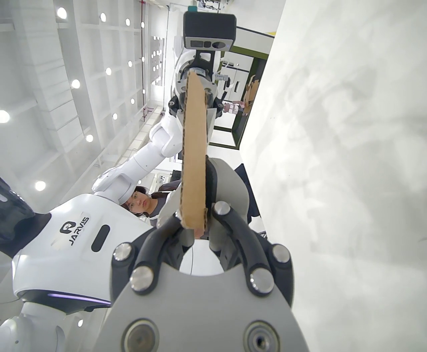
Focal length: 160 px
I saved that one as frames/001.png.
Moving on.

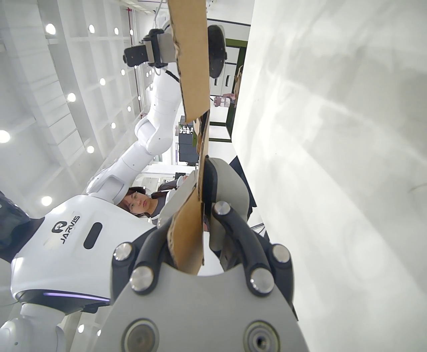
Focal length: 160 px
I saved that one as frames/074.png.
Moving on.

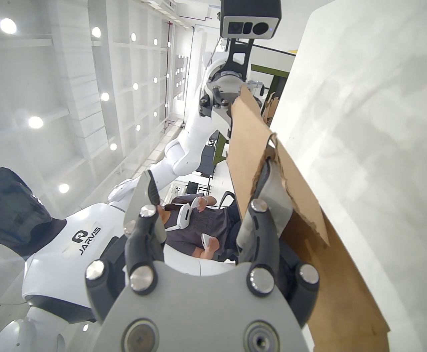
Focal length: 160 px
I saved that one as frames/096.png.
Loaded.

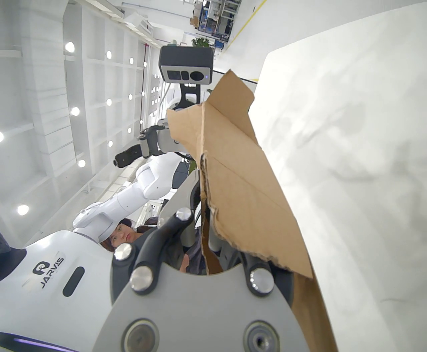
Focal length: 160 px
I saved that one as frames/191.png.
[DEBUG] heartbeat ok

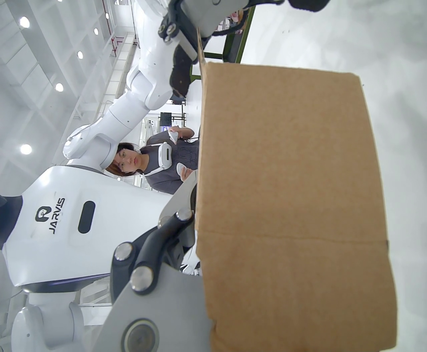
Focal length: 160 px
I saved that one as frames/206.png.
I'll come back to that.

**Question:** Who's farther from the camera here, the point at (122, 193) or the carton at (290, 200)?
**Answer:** point at (122, 193)

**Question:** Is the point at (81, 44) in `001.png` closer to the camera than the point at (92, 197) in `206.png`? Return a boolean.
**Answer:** false

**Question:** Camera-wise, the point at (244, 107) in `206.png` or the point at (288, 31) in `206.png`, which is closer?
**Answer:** point at (244, 107) in `206.png`

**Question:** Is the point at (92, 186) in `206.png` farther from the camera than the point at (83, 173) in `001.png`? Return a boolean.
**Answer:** false

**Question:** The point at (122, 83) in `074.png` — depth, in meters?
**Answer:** 6.1

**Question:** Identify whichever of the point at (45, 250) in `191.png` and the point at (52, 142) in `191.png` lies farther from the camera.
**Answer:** point at (52, 142) in `191.png`

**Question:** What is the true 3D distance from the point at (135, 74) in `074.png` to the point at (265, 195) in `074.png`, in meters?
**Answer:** 8.0

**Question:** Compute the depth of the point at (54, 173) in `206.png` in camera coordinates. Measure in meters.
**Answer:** 0.4

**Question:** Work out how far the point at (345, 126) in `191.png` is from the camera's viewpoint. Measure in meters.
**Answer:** 0.2

